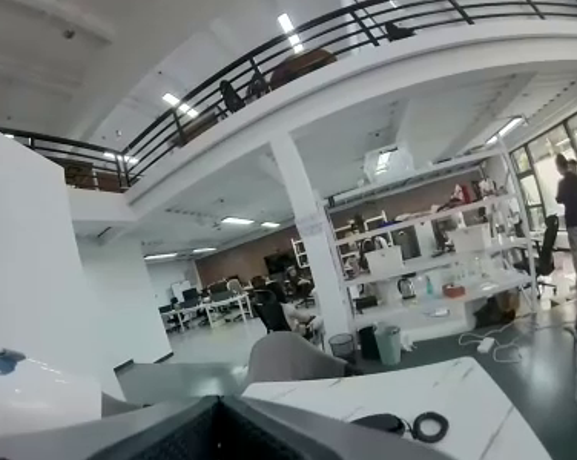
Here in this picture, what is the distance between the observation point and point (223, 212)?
15.966 ft

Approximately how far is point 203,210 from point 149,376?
329.2cm

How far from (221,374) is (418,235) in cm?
610.2

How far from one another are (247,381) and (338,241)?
5.661 feet

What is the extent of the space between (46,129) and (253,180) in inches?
206.81

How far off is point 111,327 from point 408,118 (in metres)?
5.503

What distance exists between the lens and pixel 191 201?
153.94 inches

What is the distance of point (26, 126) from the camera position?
327.2 centimetres

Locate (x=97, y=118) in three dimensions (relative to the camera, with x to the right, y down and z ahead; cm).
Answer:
(-357.0, -250.4, 359.1)

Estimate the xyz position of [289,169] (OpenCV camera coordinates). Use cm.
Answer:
(1.9, -62.0, 246.4)

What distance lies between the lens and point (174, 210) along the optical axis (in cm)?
393.2

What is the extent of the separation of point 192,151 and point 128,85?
2.531 m

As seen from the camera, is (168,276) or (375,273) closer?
(375,273)

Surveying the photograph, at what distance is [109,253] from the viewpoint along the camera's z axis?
350.2 centimetres

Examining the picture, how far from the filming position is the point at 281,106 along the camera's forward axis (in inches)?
95.36

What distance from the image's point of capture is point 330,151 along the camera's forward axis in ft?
12.360

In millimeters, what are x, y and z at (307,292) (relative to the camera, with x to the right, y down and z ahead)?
(534, 1575, 5967)

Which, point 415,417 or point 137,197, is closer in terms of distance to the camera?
point 415,417

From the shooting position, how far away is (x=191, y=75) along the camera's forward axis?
492.5cm

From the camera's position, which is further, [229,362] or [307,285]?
[307,285]

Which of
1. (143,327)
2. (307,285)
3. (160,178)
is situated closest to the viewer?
(160,178)

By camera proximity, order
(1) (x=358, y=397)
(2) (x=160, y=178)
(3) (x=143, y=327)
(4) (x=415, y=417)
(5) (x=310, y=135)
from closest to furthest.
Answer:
(4) (x=415, y=417) → (1) (x=358, y=397) → (2) (x=160, y=178) → (5) (x=310, y=135) → (3) (x=143, y=327)

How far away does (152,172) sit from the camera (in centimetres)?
279.9
